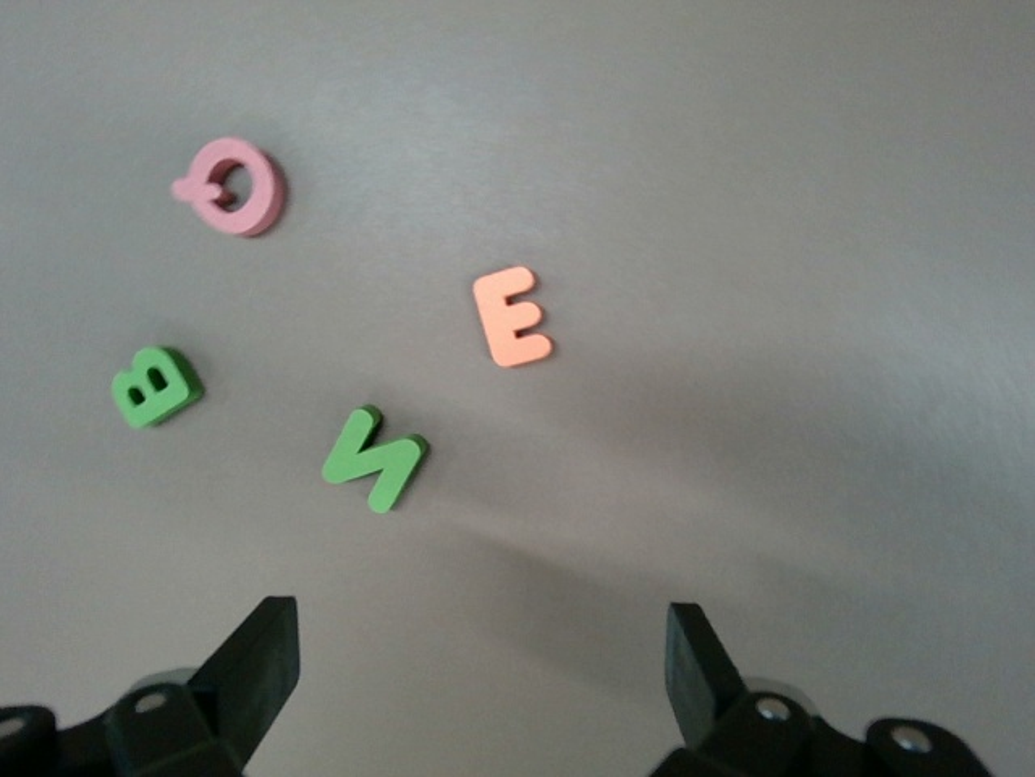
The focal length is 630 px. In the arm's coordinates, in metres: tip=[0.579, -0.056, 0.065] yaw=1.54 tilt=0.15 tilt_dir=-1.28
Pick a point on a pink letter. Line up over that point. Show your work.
Pink letter: at (202, 190)
Going straight down, the gripper lands at: (521, 537)
Offset right in the image ≈ -0.111 m
Offset up in the image ≈ 0.129 m
Image right, in the arm's axes = (cos(yaw), sin(yaw)) = (cos(1.54), sin(1.54)) = (0.031, 1.000)
Image up, in the arm's axes = (-sin(yaw), cos(yaw)) = (-1.000, 0.031)
Move = offset right × image right + offset up × image up = -0.111 × (0.031, 1.000) + 0.129 × (-1.000, 0.031) = (-0.132, -0.107) m
New position = tip + move = (0.579, -0.056) + (-0.132, -0.107) = (0.447, -0.163) m
Length of the move = √((-0.132)² + (-0.107)²) = 0.170 m
Lined up to begin with (within 0.02 m)? 0.170 ≥ 0.02, so no
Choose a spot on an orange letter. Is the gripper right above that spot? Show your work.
Orange letter: at (505, 319)
Going straight down, the gripper lands at: (521, 537)
Offset right in the image ≈ -0.002 m
Offset up in the image ≈ 0.081 m
Image right, in the arm's axes = (cos(yaw), sin(yaw)) = (cos(1.54), sin(1.54)) = (0.031, 1.000)
Image up, in the arm's axes = (-sin(yaw), cos(yaw)) = (-1.000, 0.031)
Move = offset right × image right + offset up × image up = -0.002 × (0.031, 1.000) + 0.081 × (-1.000, 0.031) = (-0.081, 0.001) m
New position = tip + move = (0.579, -0.056) + (-0.081, 0.001) = (0.498, -0.055) m
Length of the move = √((-0.081)² + 0.001²) = 0.081 m
Lined up (within 0.02 m)? 0.081 ≥ 0.02, so no
